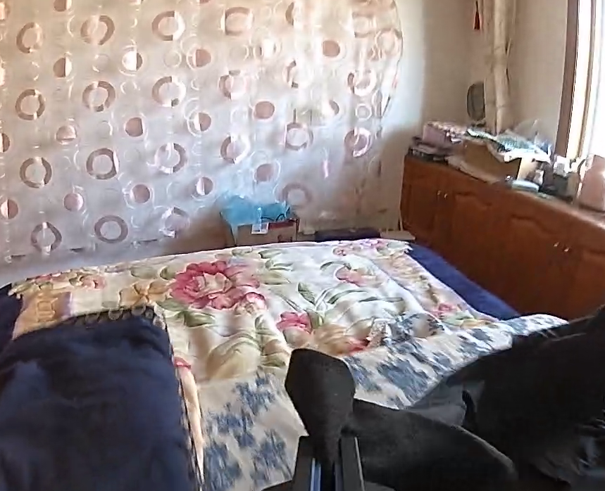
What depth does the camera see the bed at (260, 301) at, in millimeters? 1151 mm
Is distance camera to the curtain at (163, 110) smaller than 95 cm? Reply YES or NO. NO
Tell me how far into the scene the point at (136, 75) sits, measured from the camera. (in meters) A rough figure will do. 1.77 m
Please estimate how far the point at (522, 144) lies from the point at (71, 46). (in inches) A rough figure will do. 83 in
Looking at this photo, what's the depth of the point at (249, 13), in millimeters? 1847 mm
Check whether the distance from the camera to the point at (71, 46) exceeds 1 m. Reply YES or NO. YES
